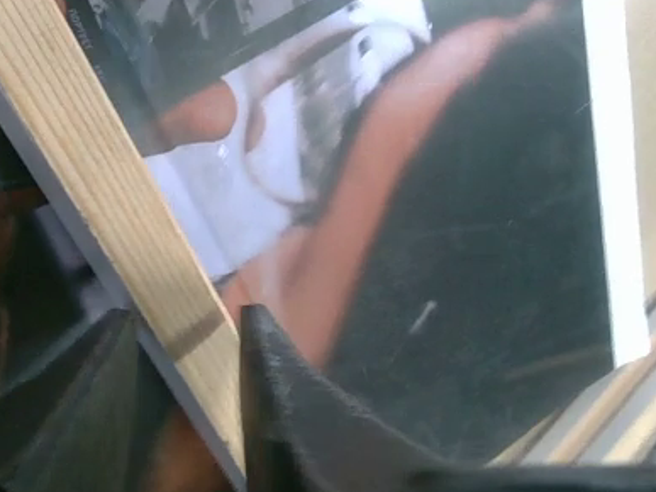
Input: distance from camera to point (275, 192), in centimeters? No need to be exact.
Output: It's roughly 18 centimeters from the lens.
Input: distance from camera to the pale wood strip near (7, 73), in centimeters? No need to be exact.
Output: It's roughly 13 centimeters from the lens.
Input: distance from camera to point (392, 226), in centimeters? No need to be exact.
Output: It's roughly 21 centimeters from the lens.
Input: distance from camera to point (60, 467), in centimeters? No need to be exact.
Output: It's roughly 7 centimeters from the lens.
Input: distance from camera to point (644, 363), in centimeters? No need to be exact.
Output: It's roughly 33 centimeters from the lens.
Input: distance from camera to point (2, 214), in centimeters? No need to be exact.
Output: It's roughly 14 centimeters from the lens.
